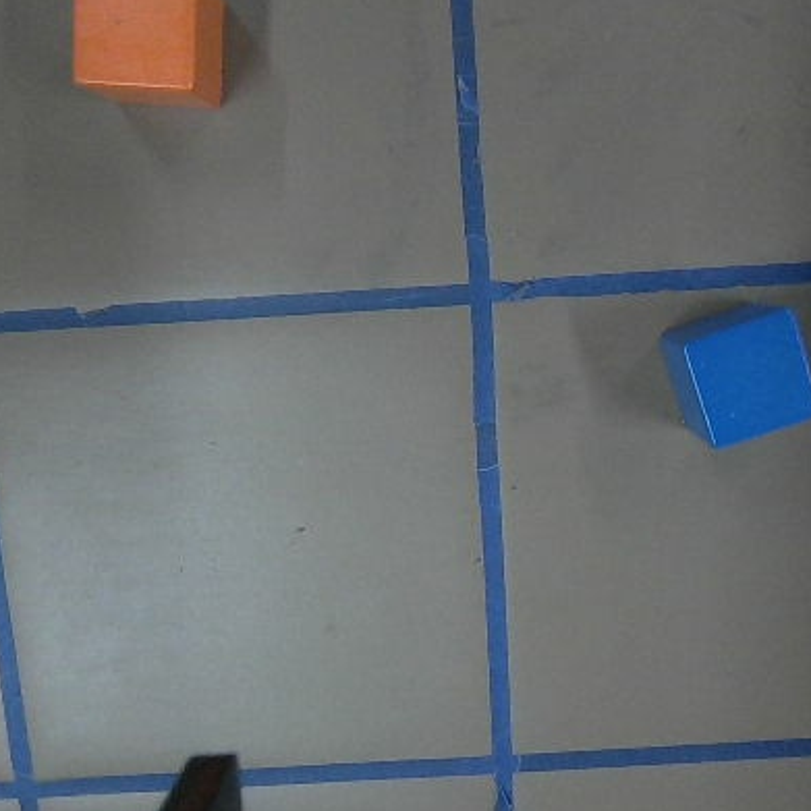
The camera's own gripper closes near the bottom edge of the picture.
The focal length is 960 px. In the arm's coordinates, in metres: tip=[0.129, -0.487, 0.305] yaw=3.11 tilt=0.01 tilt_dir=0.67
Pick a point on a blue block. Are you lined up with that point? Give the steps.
Blue block: at (739, 372)
Going straight down, the gripper lands at: (490, 477)
Offset right in the picture ≈ 0.105 m
Offset up in the picture ≈ 0.053 m
Picture right, in the arm's axes = (cos(yaw), sin(yaw)) = (cos(3.11), sin(3.11)) = (-1.000, 0.032)
Picture up, in the arm's axes = (-sin(yaw), cos(yaw)) = (-0.032, -1.000)
Move = offset right × picture right + offset up × picture up = 0.105 × (-1.000, 0.032) + 0.053 × (-0.032, -1.000) = (-0.107, -0.050) m
New position = tip + move = (0.129, -0.487) + (-0.107, -0.050) = (0.022, -0.537) m
Distance to move = √((-0.107)² + (-0.050)²) = 0.118 m
Lined up (within 0.02 m)? 0.118 ≥ 0.02, so no
